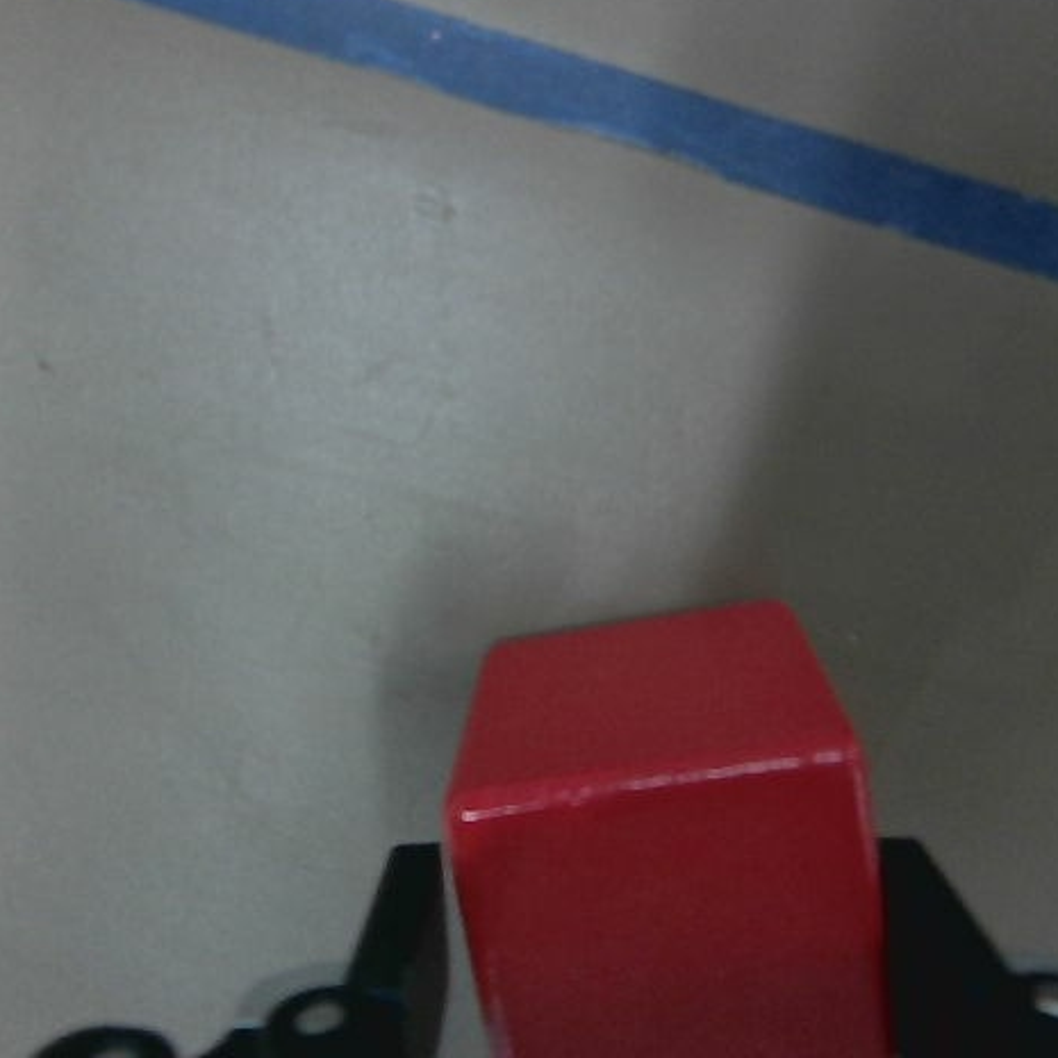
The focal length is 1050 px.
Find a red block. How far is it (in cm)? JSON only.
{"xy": [660, 817], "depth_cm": 12.3}
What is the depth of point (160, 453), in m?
0.16
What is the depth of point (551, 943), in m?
0.13
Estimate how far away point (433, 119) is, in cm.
14.8
